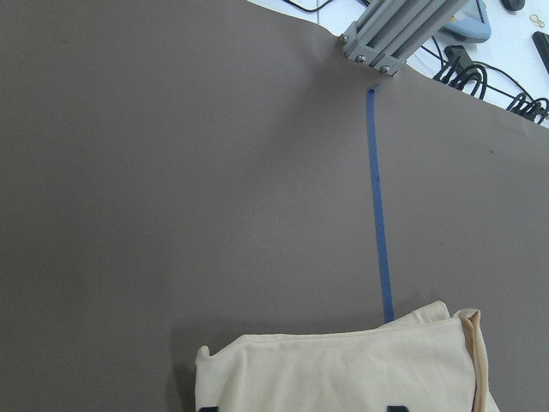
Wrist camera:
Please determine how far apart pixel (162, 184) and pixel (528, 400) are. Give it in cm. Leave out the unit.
37.4
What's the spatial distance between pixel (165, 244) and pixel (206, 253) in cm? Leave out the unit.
2.8
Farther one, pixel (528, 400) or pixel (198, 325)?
pixel (528, 400)
